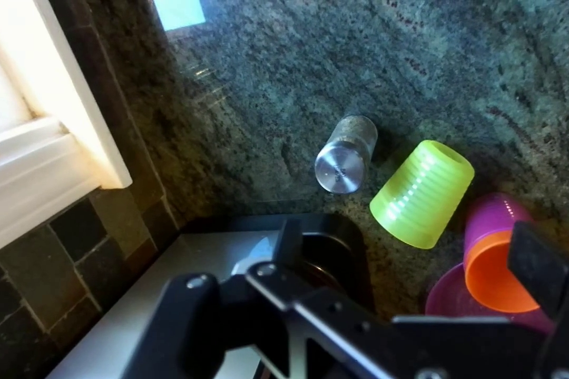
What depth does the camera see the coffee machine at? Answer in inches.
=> 16.4
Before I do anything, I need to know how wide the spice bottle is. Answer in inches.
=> 1.6
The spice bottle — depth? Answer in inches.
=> 12.4
